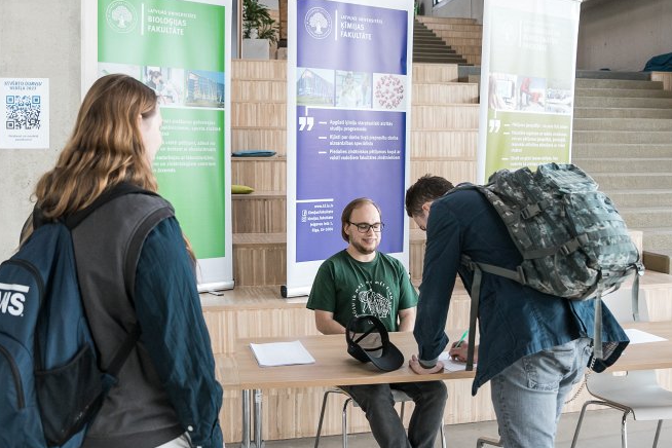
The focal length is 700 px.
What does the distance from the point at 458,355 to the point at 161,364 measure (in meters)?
1.46

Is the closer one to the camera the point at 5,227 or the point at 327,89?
the point at 5,227

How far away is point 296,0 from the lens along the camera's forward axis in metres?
3.73

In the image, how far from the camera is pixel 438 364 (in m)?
2.47

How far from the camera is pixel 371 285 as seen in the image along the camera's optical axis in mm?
3189

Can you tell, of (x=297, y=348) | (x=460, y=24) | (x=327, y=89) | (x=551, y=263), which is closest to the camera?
(x=551, y=263)

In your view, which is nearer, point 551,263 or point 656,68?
point 551,263

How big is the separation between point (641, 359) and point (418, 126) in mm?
3800

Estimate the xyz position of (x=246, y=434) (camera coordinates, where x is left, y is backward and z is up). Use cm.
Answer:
(35, -275, -82)

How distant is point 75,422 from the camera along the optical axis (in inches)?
51.4

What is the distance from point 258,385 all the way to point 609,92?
24.0 ft

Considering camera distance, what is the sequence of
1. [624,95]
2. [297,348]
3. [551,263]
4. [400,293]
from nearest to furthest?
[551,263]
[297,348]
[400,293]
[624,95]

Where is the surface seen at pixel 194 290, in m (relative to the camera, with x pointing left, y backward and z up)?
(0.28, -1.38, -0.13)

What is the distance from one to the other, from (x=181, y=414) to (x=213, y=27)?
279cm

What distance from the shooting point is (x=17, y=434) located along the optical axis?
126 centimetres

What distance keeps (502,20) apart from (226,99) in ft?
5.77

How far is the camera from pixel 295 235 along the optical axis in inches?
155

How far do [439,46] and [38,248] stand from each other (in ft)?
39.5

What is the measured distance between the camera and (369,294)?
3.18 m

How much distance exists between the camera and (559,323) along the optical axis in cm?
207

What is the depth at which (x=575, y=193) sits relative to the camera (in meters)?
1.99

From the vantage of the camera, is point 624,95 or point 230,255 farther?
point 624,95

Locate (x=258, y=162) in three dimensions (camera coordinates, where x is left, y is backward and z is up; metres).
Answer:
(0.59, -5.22, 0.46)
